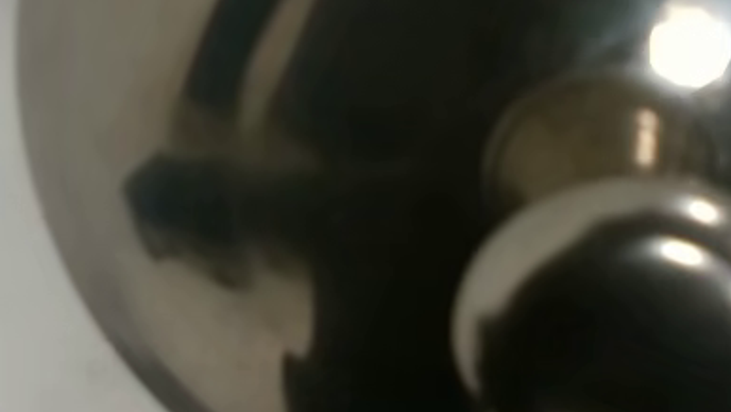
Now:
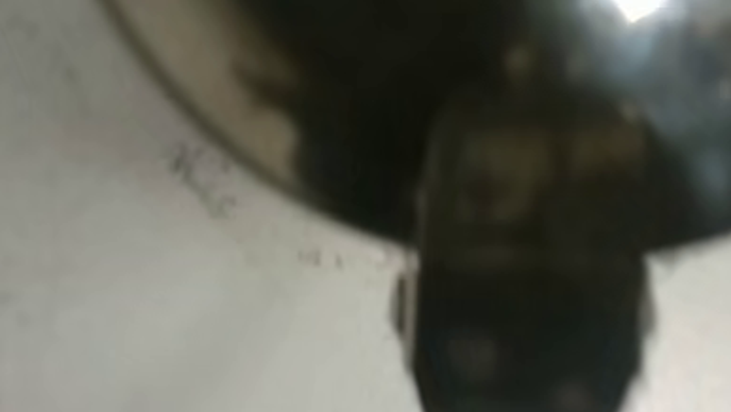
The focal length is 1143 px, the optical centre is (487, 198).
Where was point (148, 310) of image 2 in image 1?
out of view
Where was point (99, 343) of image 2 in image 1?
out of view
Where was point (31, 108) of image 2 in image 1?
out of view
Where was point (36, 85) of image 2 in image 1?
out of view
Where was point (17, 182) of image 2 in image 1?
out of view
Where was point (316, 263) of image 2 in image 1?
out of view
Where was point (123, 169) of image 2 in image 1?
out of view
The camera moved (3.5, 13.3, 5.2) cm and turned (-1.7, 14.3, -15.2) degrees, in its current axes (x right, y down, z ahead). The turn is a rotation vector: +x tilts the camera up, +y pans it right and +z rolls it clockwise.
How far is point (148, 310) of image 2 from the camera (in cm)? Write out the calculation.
Match in image 1: out of view, so can't triangulate
Depth ≈ 18.1 cm
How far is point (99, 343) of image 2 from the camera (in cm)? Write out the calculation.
Match in image 1: out of view, so can't triangulate
Depth ≈ 18.2 cm
